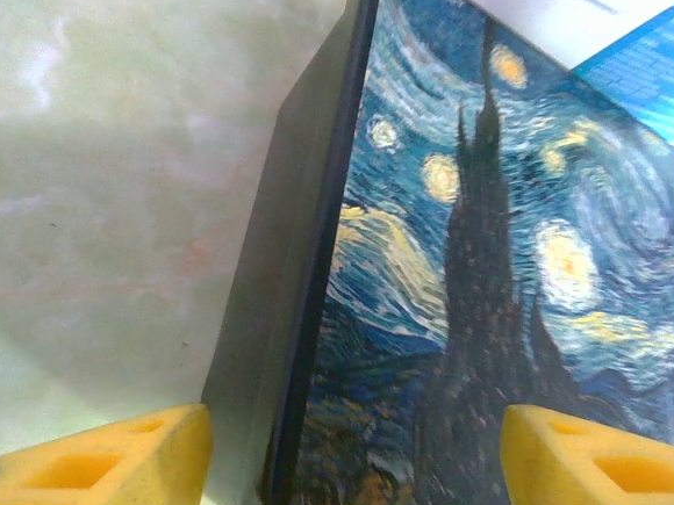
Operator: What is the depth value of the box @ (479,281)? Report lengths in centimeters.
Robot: 12.7 centimeters
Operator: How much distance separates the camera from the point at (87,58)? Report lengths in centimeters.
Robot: 18.0 centimeters
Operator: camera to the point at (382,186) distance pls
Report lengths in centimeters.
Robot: 12.0 centimeters
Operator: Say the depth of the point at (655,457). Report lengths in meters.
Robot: 0.067 meters
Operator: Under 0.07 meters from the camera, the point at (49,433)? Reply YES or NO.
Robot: NO
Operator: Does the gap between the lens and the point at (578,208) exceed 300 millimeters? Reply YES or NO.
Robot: NO
